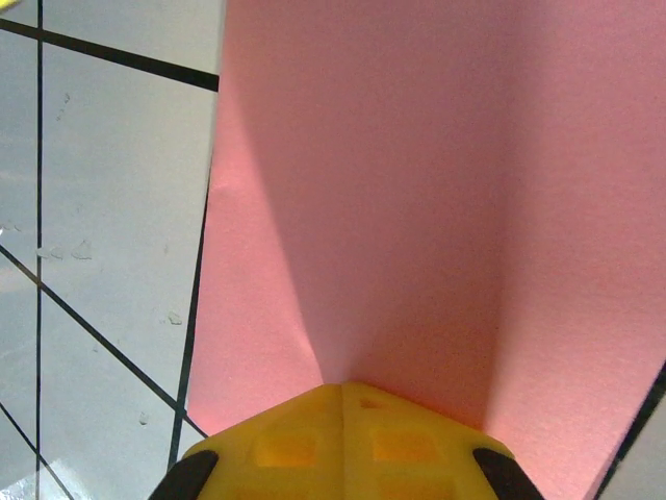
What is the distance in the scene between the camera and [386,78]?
7.7cm

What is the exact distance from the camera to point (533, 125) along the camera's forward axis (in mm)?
65

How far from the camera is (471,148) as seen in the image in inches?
2.78

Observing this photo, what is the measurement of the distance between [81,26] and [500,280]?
0.147 meters

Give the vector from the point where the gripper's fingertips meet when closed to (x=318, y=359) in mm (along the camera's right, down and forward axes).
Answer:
(-5, -10, 4)

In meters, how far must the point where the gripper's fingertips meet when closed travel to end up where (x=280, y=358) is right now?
0.021

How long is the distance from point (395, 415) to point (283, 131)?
6.4cm

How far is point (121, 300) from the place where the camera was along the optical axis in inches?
5.64

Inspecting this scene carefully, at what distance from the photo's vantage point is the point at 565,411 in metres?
0.069

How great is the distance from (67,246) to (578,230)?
0.172 m

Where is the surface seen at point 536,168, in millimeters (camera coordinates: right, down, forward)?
(33, -14, 66)

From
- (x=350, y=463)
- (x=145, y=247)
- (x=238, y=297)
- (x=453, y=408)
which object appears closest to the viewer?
(x=350, y=463)

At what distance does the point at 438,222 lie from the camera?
0.249ft

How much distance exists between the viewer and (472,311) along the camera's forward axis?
0.075 m

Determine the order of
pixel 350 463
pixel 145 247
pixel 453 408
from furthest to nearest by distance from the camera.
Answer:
pixel 145 247, pixel 453 408, pixel 350 463

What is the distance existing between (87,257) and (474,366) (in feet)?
0.462

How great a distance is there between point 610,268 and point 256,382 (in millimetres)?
86

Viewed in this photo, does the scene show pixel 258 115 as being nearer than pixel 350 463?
No

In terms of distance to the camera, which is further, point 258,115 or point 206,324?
point 206,324

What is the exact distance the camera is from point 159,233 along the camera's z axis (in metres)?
0.124

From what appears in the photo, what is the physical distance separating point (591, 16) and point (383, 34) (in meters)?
0.034

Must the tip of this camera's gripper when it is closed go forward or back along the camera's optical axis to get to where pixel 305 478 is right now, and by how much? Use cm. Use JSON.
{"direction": "back", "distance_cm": 3.6}

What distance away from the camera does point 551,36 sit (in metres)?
0.062

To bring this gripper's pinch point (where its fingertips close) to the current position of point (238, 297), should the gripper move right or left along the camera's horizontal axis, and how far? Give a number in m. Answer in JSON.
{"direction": "left", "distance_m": 0.027}

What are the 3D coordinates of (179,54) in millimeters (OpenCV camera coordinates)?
(-40, -53, 108)

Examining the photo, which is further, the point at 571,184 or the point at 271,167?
the point at 271,167

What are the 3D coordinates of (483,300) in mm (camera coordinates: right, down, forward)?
(27, 8, 74)
